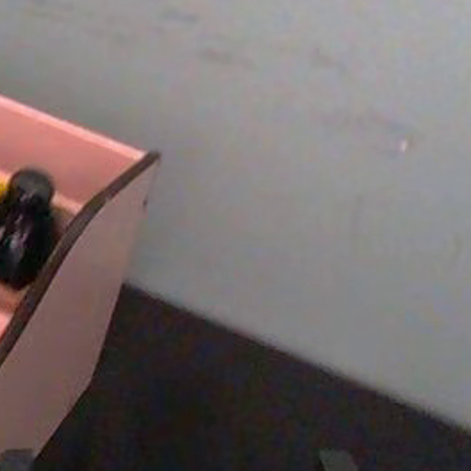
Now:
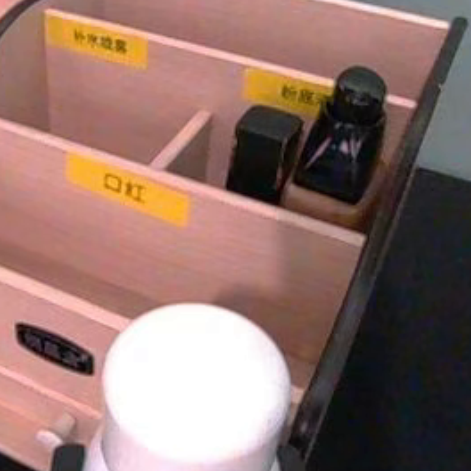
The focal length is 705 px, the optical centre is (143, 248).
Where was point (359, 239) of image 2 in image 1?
[2, 321]
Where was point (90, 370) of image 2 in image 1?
out of view
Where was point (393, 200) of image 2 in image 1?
[38, 287]
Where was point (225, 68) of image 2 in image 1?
out of view
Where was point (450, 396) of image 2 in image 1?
out of view
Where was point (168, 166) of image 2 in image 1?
out of view
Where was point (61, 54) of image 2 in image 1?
out of view
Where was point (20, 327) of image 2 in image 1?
out of view
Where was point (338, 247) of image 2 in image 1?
out of view
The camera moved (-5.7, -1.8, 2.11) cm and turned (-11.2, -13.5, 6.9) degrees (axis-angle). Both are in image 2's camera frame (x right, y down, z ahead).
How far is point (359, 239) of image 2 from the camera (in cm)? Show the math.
Same point in image 1: (2, 321)
Lens distortion: small
Without the rotation = (2, 321) rotated by (11.2, 13.5, -6.9) degrees = (172, 189)
Disparity in x = 172 - 359 = -187 px
Pixels from centre = 172 - 143 = 29 px
Depth = (focal length * move right - pixels from centre * move ahead) / disparity = (705 * (-5.7) - 29 * 2.11) / (-187) = (-4018.5 - 61.19) / (-187) = -4079.69 / (-187) = 21.8 cm
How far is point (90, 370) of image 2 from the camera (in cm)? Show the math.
Same point in image 1: out of view, so can't triangulate
Depth ≈ 22.9 cm
